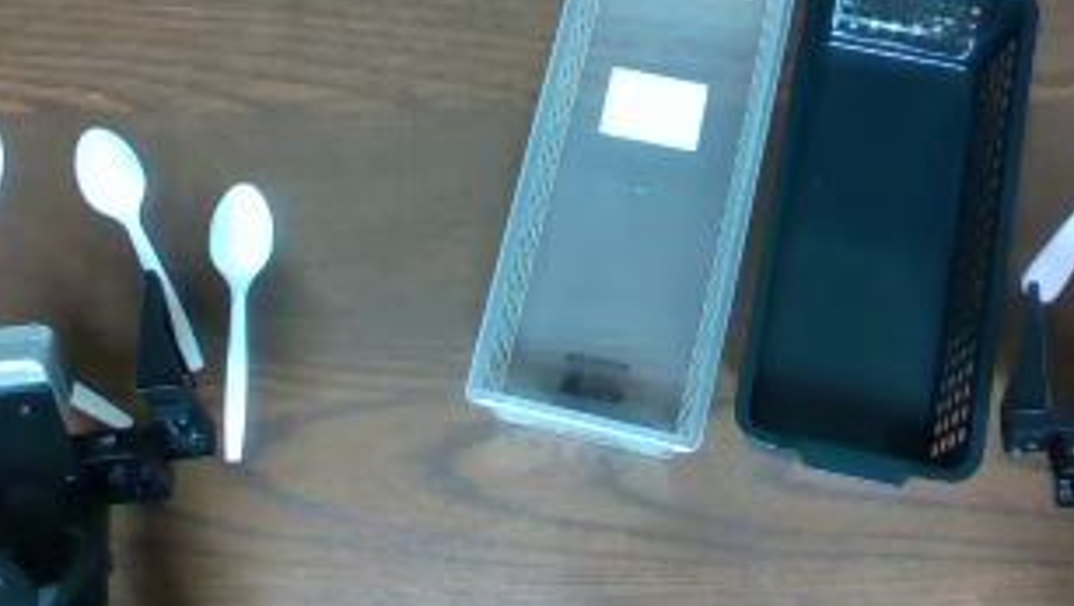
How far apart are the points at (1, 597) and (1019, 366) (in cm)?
44.8
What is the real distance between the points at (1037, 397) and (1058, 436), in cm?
2.0
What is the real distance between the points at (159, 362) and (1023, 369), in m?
0.390
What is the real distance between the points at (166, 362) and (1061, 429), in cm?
39.8
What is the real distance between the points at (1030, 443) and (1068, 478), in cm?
2.7
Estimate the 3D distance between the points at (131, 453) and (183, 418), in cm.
3.5
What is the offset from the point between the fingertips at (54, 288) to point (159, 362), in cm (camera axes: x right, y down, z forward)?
6.1, 3.0, -4.9
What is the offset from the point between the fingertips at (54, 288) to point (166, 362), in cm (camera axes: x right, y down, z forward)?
6.4, 3.0, -4.9
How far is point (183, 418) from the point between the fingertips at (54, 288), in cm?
10.0
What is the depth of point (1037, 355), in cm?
73.3
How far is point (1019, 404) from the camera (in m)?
0.716
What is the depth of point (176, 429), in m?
0.718
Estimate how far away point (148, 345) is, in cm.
71.8
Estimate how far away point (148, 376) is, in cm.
70.4
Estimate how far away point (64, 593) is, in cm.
66.9
